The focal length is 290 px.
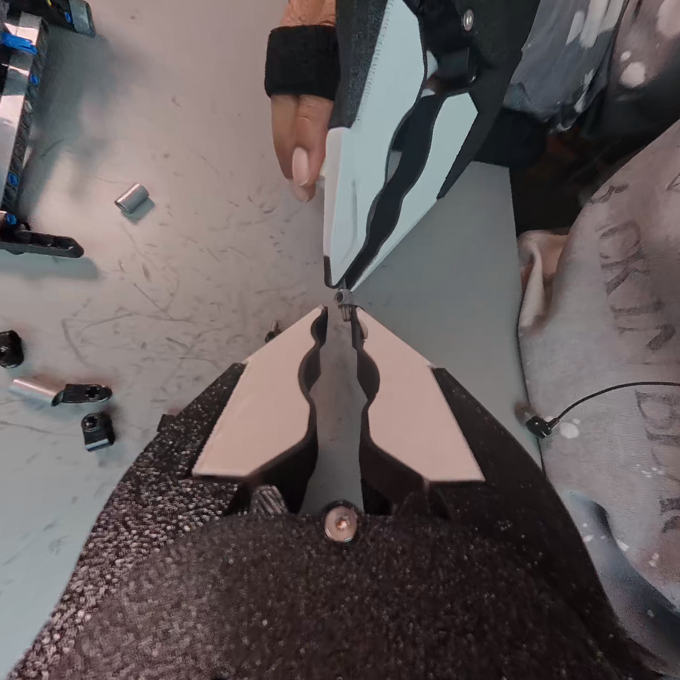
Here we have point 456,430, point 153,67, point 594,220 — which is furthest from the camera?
point 594,220

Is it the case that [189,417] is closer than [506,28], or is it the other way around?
[189,417]

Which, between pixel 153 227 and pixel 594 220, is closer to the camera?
pixel 153 227

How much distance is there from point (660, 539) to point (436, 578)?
0.213m

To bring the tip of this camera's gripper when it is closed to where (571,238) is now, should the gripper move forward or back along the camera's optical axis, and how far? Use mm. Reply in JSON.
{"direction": "forward", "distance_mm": 71}

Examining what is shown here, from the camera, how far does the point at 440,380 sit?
0.090 metres

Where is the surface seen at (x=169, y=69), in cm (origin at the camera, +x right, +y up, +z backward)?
(-11.3, 17.9, -18.9)

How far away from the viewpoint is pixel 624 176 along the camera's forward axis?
0.210m

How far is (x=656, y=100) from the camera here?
0.777 feet

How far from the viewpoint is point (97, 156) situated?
0.522ft

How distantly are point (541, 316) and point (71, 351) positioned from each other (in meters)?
0.291

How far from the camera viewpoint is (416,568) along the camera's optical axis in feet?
0.151

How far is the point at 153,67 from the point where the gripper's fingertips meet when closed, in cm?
20.6

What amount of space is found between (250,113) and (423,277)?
168 mm

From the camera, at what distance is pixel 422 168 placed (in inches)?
5.16

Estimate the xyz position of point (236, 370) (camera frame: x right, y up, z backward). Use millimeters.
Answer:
(-34, -10, -94)

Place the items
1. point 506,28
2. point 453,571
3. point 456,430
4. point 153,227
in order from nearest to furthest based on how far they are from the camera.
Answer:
point 453,571 < point 456,430 < point 506,28 < point 153,227

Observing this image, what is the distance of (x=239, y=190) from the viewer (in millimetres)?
181

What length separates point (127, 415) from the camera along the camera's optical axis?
0.131 metres

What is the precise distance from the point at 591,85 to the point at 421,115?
26.4 centimetres

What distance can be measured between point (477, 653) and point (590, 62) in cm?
38.3

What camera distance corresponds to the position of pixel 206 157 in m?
0.180

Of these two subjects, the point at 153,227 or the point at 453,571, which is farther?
the point at 153,227

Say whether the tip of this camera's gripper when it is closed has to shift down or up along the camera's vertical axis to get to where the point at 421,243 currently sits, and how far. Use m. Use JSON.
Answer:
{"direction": "up", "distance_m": 0.058}

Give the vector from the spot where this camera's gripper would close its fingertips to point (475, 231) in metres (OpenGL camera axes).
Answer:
(0.113, 0.076, -0.085)

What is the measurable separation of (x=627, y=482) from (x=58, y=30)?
1.414 feet

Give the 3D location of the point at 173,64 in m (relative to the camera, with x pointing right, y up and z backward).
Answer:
(-0.112, 0.185, -0.191)
